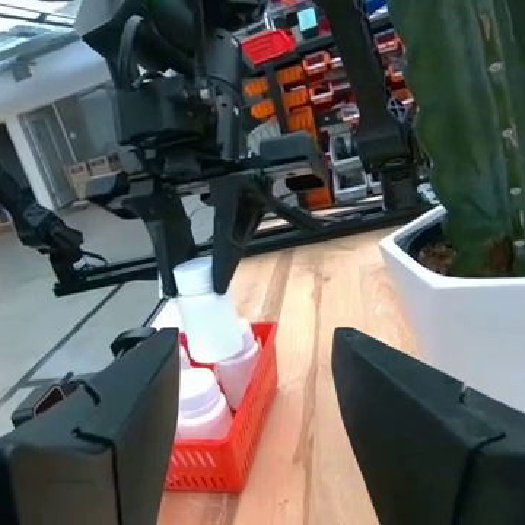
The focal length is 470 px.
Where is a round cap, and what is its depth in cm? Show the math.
Pixel: (196, 270)
Edge pixels: (176, 279), (212, 274)
Size in the image = √((212 − 176)² + (279 − 274)²) = 36 px
Real size ≈ 2.5 cm
Depth = focal length × real size ÷ size in the image = 470 × 2.5 ÷ 36 = 32.6 cm
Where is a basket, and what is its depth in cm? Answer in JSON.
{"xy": [209, 465], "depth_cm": 31.5}
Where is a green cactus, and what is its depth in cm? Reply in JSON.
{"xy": [490, 48], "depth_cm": 19.9}
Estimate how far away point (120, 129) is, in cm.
31.0
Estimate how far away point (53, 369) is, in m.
2.493
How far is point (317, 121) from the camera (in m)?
2.433
